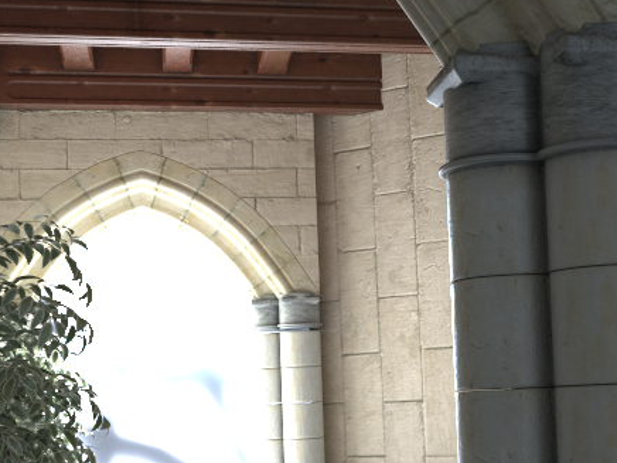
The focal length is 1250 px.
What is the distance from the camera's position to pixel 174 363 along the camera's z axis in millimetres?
9894

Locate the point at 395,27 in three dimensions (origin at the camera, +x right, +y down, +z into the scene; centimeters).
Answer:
(47, -108, 682)

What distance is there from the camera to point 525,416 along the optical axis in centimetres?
249

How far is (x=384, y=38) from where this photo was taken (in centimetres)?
680

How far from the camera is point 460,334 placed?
2.59 meters

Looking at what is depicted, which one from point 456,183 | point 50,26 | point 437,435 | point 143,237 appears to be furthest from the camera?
point 143,237

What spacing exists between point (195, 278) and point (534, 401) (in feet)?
25.0

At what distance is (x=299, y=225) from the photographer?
826 cm

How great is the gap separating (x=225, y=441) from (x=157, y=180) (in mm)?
2583

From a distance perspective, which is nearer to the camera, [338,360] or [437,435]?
[437,435]

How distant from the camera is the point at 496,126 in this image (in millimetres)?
2568

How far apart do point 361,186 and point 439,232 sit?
0.69 metres

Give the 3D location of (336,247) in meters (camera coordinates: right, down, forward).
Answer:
(0.19, 0.11, 8.43)

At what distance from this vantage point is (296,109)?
8268 millimetres

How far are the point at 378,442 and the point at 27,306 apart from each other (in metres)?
4.83

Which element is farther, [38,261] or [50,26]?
[38,261]

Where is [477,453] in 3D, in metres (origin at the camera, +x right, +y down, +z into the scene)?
(0.34, 0.45, 2.52)

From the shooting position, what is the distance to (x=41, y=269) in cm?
819

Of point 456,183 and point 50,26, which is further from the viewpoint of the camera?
point 50,26

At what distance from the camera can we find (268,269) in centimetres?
820

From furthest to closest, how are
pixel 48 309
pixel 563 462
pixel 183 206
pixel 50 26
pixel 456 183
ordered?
pixel 183 206 → pixel 50 26 → pixel 48 309 → pixel 456 183 → pixel 563 462

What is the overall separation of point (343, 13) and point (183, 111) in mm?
1791

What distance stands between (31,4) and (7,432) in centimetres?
358
